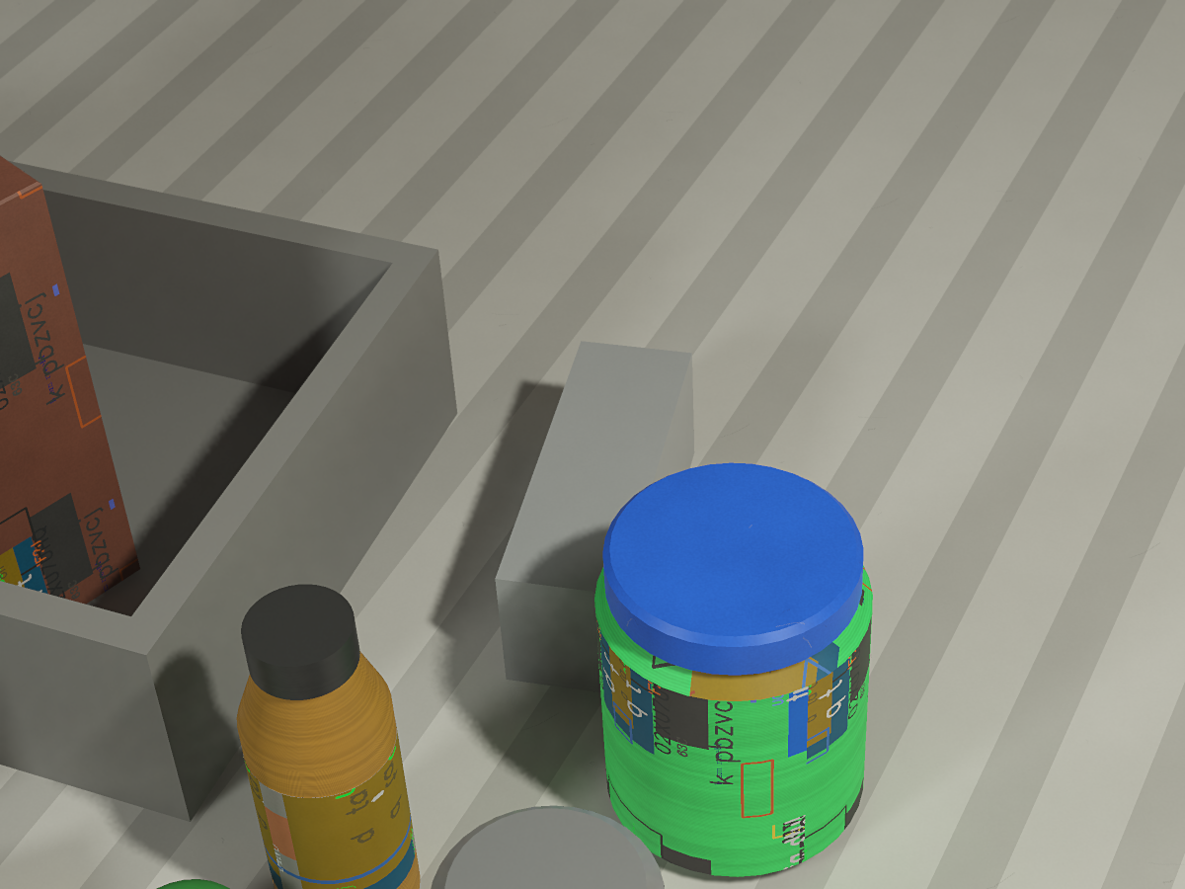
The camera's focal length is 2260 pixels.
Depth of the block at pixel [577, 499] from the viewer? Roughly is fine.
72 centimetres.
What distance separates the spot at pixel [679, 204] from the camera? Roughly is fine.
92 centimetres.
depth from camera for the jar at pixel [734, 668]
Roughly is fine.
60 centimetres.
